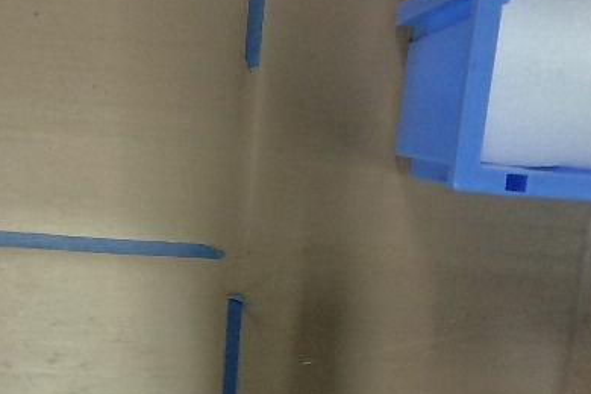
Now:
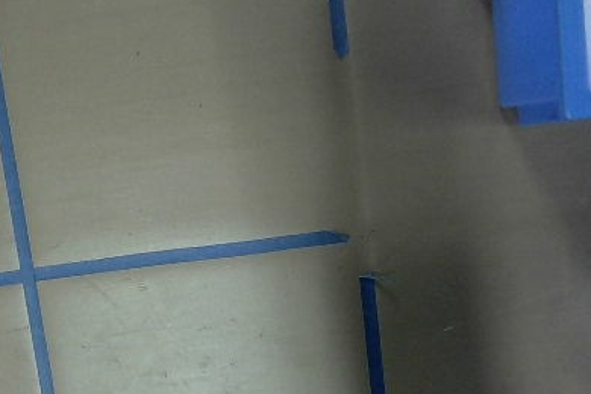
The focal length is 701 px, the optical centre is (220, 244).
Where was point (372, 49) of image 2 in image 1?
[283, 67]
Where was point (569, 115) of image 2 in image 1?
[456, 183]
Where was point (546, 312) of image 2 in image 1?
[401, 362]
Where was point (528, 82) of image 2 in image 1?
[427, 137]
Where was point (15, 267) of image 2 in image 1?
out of view
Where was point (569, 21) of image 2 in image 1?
[476, 91]
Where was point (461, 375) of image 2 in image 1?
out of view
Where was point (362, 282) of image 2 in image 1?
[230, 303]
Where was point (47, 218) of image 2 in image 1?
out of view
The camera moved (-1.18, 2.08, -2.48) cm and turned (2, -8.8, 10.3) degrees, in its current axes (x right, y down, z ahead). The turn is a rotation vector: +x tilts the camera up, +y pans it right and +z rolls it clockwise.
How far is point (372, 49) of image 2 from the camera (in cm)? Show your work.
In image 1: (283, 67)
Lens distortion: small
Without the rotation = (283, 67) rotated by (-2, 8.8, -10.3) degrees = (361, 71)
Parallax in y = 71 - 49 = 22 px
Pixels from centre = 71 - 244 = -173 px
Depth = (focal length * move down - pixels from centre * move ahead) / parallax = (701 * 2.08 - (-173) * (-2.48)) / 22 = (1458.08 - 429.04) / 22 = 1029.04 / 22 = 46.8 cm
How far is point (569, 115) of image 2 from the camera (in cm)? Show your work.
In image 1: (456, 183)
Lens distortion: small
Without the rotation = (456, 183) rotated by (-2, 8.8, -10.3) degrees = (568, 151)
Parallax in y = 151 - 115 = 36 px
Pixels from centre = 151 - 244 = -93 px
Depth = (focal length * move down - pixels from centre * move ahead) / parallax = (701 * 2.08 - (-93) * (-2.48)) / 36 = (1458.08 - 230.64) / 36 = 1227.44 / 36 = 34.1 cm
